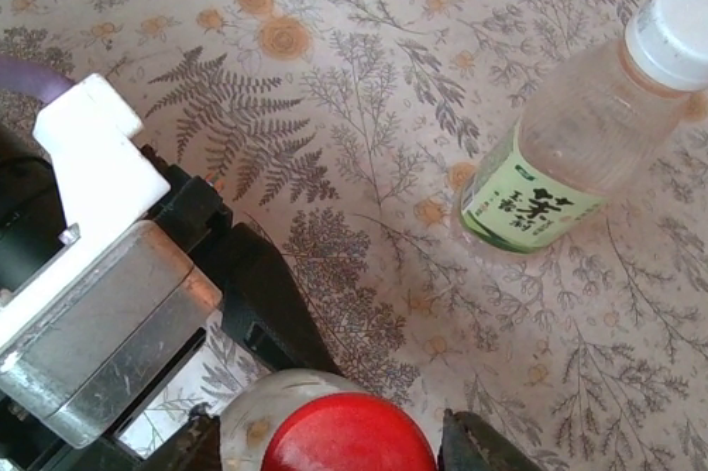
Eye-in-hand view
Operator: Looking down the gripper's axis, how far ahead of the tips is the white cap? Roughly is fine.
Robot: 139mm
Operator: Give me the in-plane correction for aiming the gripper at the labelled bottle near 590,131. Roughly is fine.
Robot: right 116mm / up 13mm
Operator: Measure how far the white cap sits above or below the gripper's centerline in the wrist view. Roughly is fine.
Robot: up 55mm
Operator: gripper has to go right for the white cap?
Robot: yep
Operator: Along the approach vector, what's the offset from the TCP to the labelled bottle near 590,131? Roughly is fine.
Robot: 169mm
